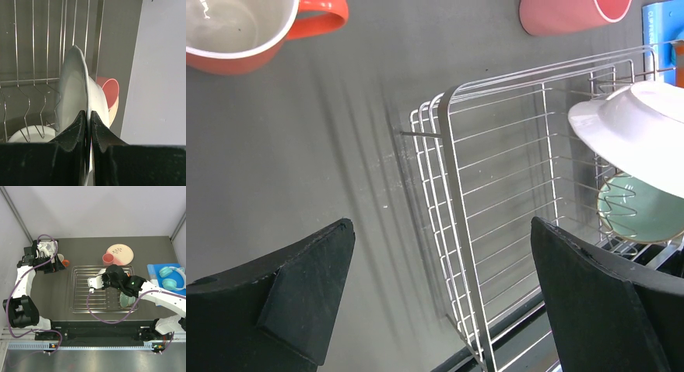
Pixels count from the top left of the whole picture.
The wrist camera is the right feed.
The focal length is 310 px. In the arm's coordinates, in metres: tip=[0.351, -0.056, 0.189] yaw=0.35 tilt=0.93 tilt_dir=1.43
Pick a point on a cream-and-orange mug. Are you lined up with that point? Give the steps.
Cream-and-orange mug: at (232, 31)
Going straight down, the gripper lands at: (349, 193)
Gap right in the picture ≈ -0.087 m
Gap up in the picture ≈ 0.131 m
Picture right, in the arm's axes = (cos(yaw), sin(yaw)) = (cos(0.35), sin(0.35)) = (0.939, 0.343)
Picture up, in the arm's axes = (-sin(yaw), cos(yaw)) = (-0.343, 0.939)
Move = gap right · picture right + gap up · picture up = -0.087 · (0.939, 0.343) + 0.131 · (-0.343, 0.939) = (-0.127, 0.093) m
New position = tip + move = (0.351, -0.056) + (-0.127, 0.093) = (0.224, 0.037) m
Length of the move = √((-0.127)² + 0.093²) = 0.157 m
Lined up (within 0.02 m)? 0.157 ≥ 0.02, so no
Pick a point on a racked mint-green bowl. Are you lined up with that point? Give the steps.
Racked mint-green bowl: at (645, 213)
Going straight down, the gripper lands at: (349, 193)
Gap right in the picture ≈ 0.406 m
Gap up in the picture ≈ -0.047 m
Picture right, in the arm's axes = (cos(yaw), sin(yaw)) = (cos(0.35), sin(0.35)) = (0.939, 0.343)
Picture up, in the arm's axes = (-sin(yaw), cos(yaw)) = (-0.343, 0.939)
Move = gap right · picture right + gap up · picture up = 0.406 · (0.939, 0.343) + (-0.047) · (-0.343, 0.939) = (0.397, 0.095) m
New position = tip + move = (0.351, -0.056) + (0.397, 0.095) = (0.748, 0.039) m
Length of the move = √(0.397² + 0.095²) = 0.408 m
Lined up (within 0.02 m)? 0.408 ≥ 0.02, so no
